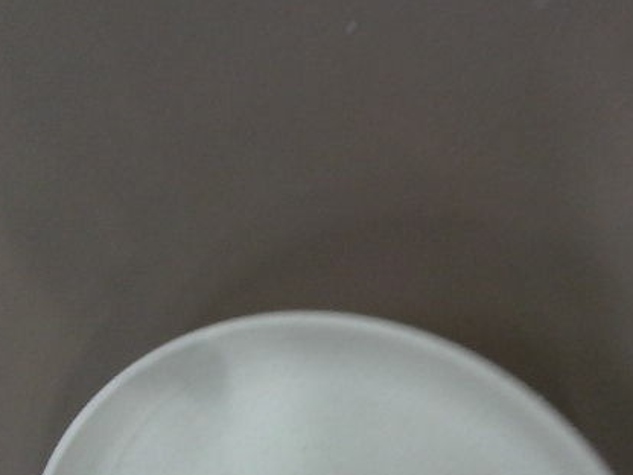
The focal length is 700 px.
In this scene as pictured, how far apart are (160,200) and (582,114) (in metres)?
0.121

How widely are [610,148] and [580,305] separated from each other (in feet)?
0.137

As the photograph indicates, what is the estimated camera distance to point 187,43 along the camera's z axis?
20.3cm

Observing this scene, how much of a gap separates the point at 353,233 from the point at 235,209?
0.036 meters

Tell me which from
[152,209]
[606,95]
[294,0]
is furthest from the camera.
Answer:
[152,209]

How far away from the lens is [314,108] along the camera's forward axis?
19.6 cm

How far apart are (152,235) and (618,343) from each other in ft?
0.448

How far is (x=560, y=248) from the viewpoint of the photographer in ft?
0.595

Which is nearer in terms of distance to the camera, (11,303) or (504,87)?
(504,87)

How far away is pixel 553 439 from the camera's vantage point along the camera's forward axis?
0.173 m

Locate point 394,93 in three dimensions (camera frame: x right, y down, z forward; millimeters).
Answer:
(21, -39, 188)

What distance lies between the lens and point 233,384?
19.9cm

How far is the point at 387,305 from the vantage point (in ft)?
0.645

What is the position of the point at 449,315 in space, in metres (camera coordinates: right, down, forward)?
(0.037, 0.022, 0.192)

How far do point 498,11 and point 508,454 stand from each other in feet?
0.377

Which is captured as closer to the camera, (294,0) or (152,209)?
(294,0)

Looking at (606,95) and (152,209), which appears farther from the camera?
(152,209)

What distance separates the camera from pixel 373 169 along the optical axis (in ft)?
0.634

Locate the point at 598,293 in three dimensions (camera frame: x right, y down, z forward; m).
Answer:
(0.074, 0.015, 0.180)

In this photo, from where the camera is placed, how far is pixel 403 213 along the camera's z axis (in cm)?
19.2

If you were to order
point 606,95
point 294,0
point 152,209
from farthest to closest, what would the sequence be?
point 152,209 → point 294,0 → point 606,95

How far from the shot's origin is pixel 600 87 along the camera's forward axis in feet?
0.566

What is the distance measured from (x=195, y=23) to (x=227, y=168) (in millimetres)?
41
